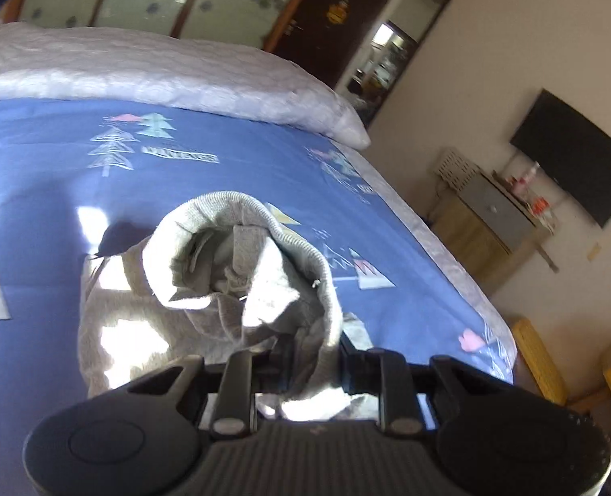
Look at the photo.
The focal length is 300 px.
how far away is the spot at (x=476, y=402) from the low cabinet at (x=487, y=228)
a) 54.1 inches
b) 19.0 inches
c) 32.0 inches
a)

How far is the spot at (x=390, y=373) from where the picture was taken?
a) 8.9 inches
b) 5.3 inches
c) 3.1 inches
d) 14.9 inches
c)

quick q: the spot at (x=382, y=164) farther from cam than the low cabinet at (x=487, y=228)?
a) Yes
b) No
a)

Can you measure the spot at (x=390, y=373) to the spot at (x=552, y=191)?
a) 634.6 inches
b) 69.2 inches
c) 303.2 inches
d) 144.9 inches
b)

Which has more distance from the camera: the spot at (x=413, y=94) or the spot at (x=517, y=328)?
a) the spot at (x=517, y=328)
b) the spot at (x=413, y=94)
b)

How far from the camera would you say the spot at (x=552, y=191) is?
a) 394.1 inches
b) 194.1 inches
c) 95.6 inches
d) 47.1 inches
d)

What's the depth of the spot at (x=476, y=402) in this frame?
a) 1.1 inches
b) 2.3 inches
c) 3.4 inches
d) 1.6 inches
b)

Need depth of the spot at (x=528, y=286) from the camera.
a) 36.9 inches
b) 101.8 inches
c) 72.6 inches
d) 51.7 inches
d)

